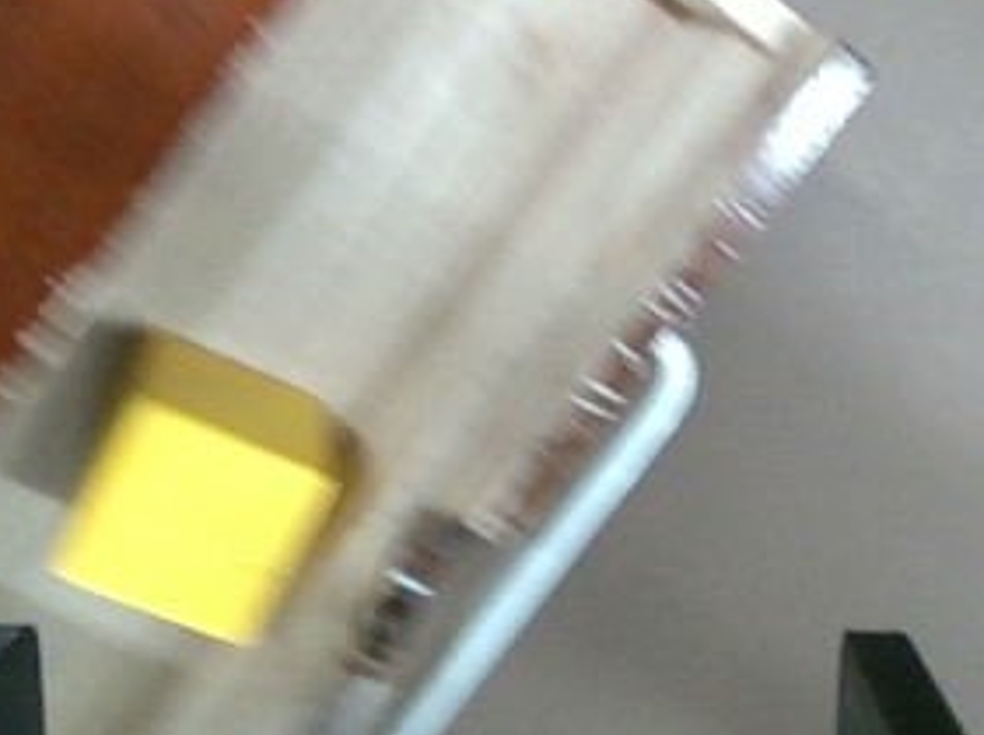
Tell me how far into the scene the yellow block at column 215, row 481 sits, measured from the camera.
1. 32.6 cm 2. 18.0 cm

1.

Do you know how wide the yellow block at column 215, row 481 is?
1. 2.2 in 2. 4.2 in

1.

